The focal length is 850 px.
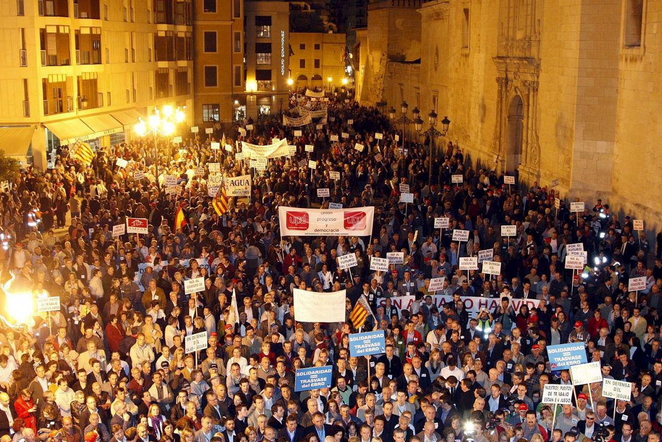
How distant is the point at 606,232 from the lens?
23.6 m

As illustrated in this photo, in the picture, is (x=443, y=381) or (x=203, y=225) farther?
(x=203, y=225)

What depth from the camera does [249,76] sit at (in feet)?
221

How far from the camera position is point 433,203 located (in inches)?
1027

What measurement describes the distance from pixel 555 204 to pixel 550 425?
1587cm

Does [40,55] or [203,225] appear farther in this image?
[40,55]

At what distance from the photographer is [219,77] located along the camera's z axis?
61123 mm

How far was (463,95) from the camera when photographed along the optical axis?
4299 cm

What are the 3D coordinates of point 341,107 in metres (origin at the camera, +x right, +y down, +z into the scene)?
(0.85, -9.44, 70.68)

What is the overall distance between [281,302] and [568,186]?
51.2ft

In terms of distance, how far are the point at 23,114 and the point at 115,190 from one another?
13855 mm

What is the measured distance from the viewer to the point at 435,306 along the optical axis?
51.4 ft

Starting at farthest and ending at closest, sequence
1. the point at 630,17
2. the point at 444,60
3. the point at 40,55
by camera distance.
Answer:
1. the point at 444,60
2. the point at 40,55
3. the point at 630,17

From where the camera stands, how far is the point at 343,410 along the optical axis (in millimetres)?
11530

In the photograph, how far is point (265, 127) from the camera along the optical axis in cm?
5052

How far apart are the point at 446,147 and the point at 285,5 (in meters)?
29.8

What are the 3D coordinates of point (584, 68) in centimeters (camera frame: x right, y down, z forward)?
(811, -486, 2732)

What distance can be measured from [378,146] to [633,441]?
29.0 m

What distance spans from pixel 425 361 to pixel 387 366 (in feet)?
2.05

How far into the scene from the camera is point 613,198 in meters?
27.1

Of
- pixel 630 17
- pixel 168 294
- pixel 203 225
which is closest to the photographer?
pixel 168 294

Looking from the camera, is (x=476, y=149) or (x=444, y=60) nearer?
(x=476, y=149)

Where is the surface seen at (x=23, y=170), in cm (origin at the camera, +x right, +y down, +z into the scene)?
(-1189, -194, 3277)
